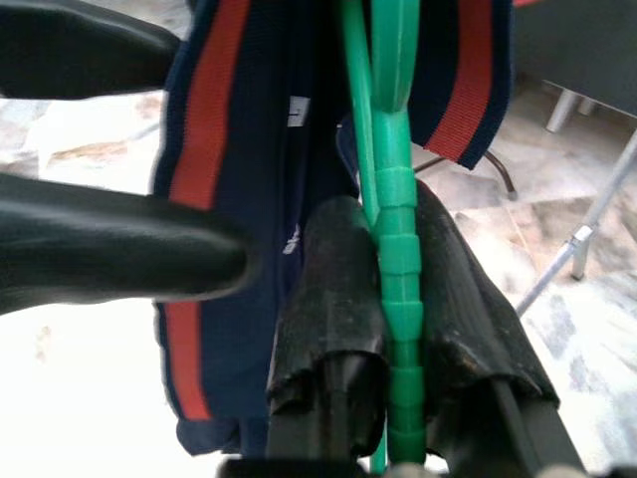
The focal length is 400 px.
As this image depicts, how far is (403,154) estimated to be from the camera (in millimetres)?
62

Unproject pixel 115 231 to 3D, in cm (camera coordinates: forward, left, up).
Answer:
(7.5, 3.8, 0.1)

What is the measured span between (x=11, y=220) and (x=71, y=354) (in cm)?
103.8

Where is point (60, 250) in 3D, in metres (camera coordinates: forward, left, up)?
(0.070, 0.045, -0.003)

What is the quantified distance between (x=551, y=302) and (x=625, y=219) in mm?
464

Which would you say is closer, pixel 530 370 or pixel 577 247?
pixel 530 370

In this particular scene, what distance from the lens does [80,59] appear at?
4.94 inches

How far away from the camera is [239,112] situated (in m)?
0.11

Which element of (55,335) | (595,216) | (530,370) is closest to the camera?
(530,370)

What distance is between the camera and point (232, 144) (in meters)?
0.11

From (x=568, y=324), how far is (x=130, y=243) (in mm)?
1134

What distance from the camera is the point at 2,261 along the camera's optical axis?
6.6cm

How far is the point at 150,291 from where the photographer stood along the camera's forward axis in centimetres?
7.9

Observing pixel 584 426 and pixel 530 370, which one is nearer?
pixel 530 370

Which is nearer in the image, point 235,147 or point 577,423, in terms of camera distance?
point 235,147

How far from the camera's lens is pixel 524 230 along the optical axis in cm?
119.3

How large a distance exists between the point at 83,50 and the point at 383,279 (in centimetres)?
12.2

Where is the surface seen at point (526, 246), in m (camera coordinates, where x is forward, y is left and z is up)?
(1.149, -0.602, -0.033)

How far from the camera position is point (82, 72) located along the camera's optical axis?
12.8 cm

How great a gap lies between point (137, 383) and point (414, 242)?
970 mm

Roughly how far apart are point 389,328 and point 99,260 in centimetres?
5.3

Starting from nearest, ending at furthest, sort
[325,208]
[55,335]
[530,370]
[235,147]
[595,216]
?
[530,370], [325,208], [235,147], [595,216], [55,335]

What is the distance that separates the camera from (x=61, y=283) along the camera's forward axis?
0.231ft
